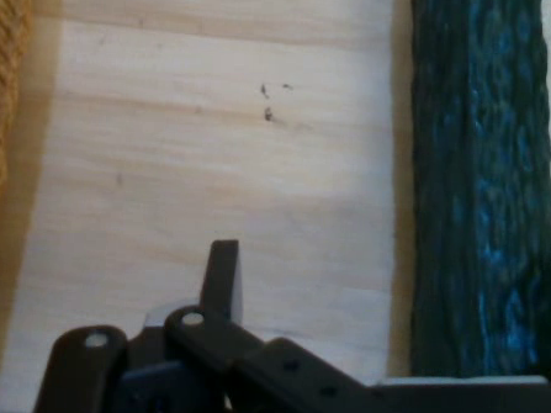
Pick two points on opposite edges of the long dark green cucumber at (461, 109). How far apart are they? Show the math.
True size ≈ 3.5 cm
Edge pixels: (413, 109), (547, 109)
Size in pixels = 547 - 413 = 134 px
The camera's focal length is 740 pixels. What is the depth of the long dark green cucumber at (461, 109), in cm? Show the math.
Depth = focal length × true size / size in pixels = 740 × 3.5 / 134 = 19.3 cm
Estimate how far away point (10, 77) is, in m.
0.18
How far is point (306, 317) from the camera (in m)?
0.21
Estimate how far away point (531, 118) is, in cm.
19.3
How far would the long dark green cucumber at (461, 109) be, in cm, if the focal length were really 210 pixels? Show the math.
Depth = focal length × true size / size in pixels = 210 × 3.5 / 134 = 5.5 cm
